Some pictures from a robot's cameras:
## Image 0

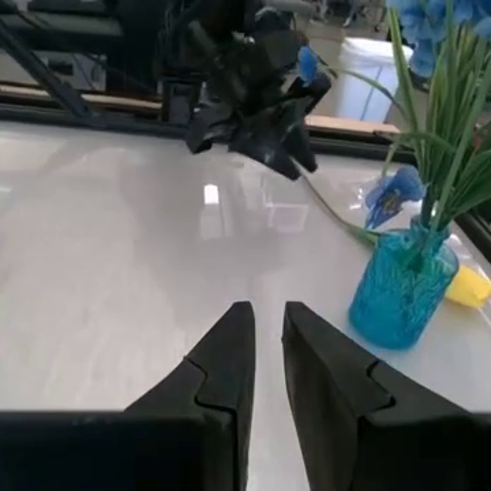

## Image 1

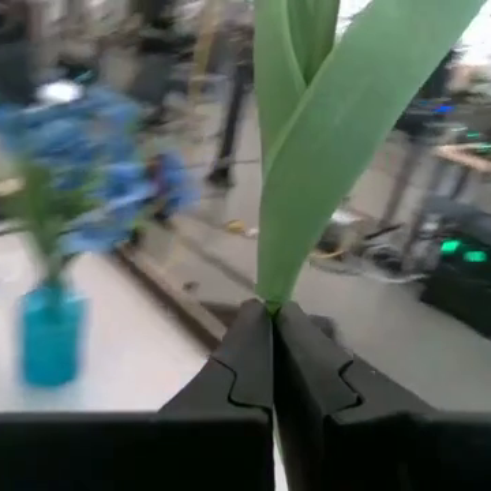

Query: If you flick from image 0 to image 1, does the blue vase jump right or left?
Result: left
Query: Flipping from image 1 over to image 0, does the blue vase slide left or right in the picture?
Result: right
